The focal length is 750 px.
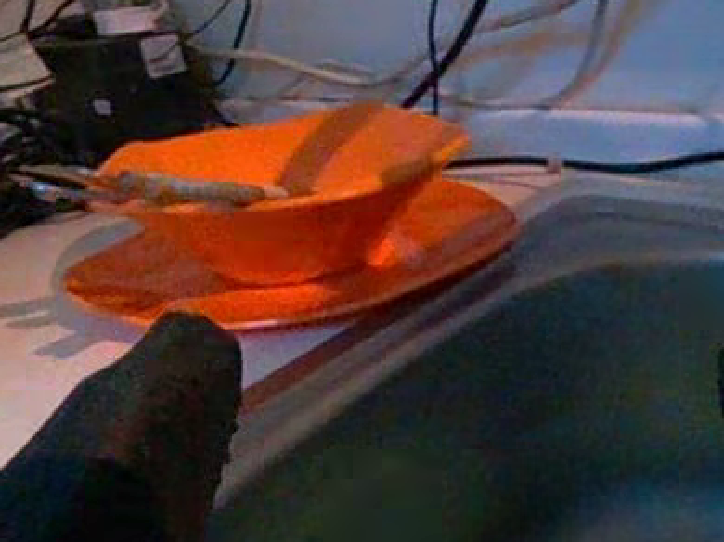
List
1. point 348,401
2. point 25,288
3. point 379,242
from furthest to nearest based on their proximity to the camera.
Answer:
point 25,288 → point 379,242 → point 348,401

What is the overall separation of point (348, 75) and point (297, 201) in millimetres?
326

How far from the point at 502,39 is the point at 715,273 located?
0.756 feet

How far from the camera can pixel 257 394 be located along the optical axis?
0.297 meters

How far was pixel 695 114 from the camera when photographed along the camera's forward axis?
443 mm

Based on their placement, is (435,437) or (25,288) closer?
(435,437)

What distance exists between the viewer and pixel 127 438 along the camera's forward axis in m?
0.073

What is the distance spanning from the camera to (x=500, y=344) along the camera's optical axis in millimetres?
349

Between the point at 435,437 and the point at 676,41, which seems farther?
the point at 676,41

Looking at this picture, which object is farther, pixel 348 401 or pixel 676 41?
pixel 676 41

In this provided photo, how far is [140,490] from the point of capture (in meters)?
0.072

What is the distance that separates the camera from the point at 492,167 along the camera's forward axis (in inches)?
20.47

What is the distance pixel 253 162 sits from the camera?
469mm

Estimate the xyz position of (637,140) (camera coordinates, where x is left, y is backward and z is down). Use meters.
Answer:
(-0.175, -0.464, -0.083)

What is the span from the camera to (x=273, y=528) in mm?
263

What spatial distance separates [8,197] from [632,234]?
43.8cm

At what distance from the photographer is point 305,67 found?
0.643 m

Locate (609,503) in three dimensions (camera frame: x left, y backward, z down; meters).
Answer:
(-0.135, -0.395, 0.127)

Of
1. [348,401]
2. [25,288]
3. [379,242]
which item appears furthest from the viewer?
[25,288]

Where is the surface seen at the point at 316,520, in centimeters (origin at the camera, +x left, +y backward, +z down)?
(1.7, -27.8, 9.2)

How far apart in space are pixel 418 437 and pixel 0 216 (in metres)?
0.384

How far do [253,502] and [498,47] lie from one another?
0.366m

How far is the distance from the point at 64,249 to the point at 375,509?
1.019 feet
